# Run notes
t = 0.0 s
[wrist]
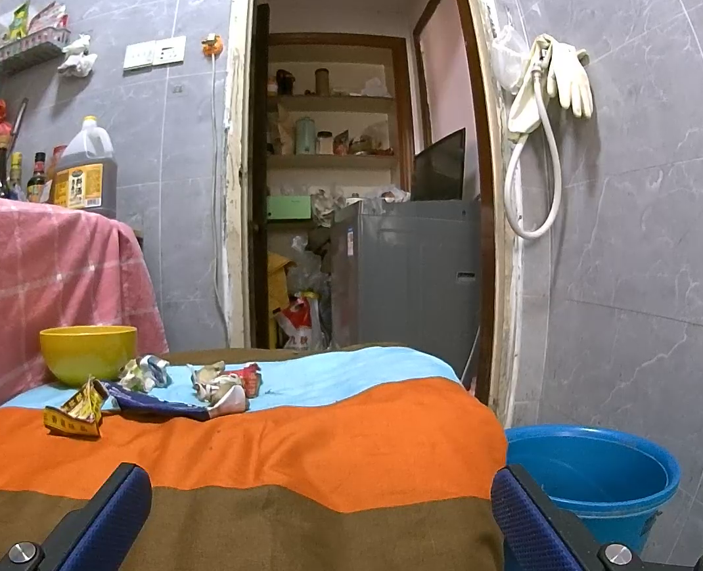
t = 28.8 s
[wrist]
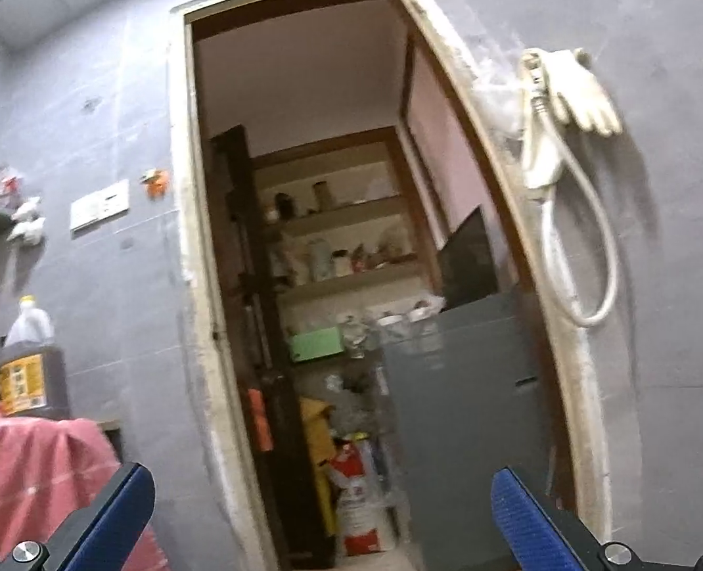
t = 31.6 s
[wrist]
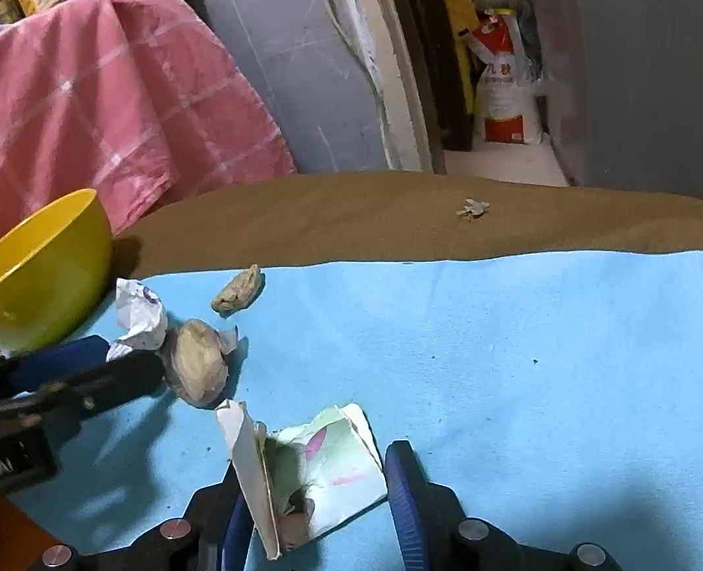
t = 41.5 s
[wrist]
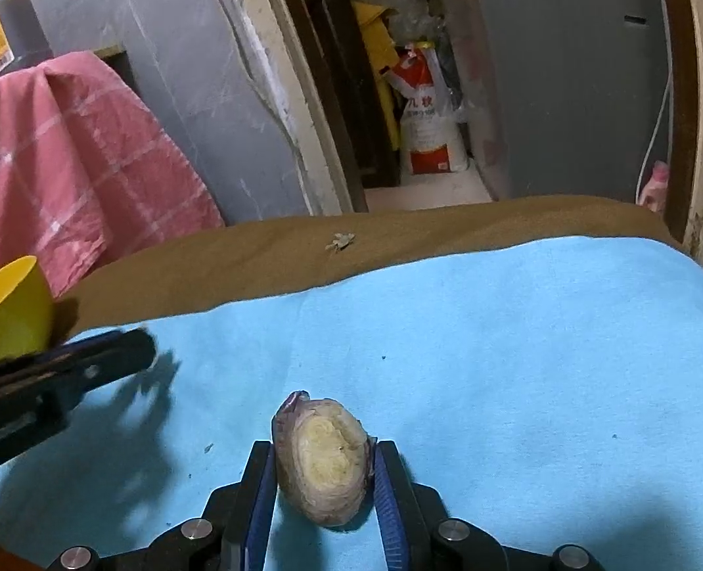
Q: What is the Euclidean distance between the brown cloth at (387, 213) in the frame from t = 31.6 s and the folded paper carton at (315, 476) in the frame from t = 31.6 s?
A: 122 mm.
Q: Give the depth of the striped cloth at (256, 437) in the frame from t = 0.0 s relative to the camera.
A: 274 mm.
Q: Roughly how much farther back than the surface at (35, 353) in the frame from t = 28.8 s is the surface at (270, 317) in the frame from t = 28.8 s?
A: 1130 mm.
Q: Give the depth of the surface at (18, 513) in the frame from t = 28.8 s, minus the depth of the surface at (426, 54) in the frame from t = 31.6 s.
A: -835 mm.
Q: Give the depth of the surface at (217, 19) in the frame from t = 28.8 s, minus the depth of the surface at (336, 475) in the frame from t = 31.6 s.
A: 999 mm.
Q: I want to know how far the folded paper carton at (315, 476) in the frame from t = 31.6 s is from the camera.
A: 107 mm.
